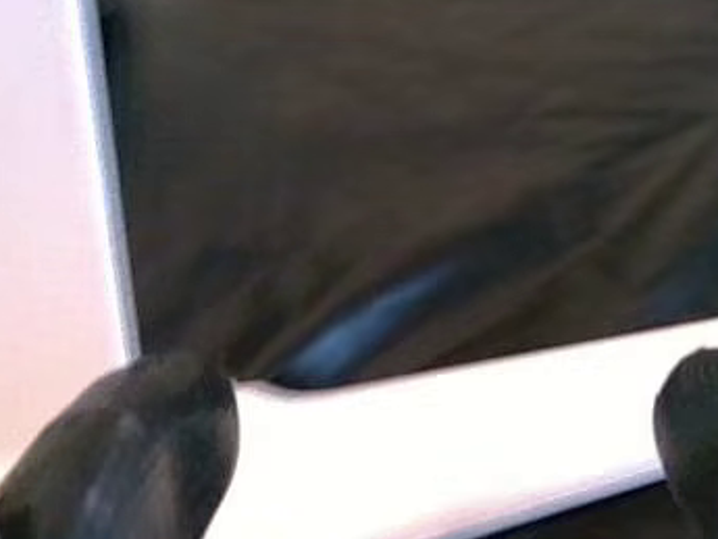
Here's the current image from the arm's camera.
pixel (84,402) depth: 3.0 inches.
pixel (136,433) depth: 2.9 inches.
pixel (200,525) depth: 3.6 inches.
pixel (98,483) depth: 2.7 inches.
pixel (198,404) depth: 3.4 inches.
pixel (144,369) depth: 3.4 inches.
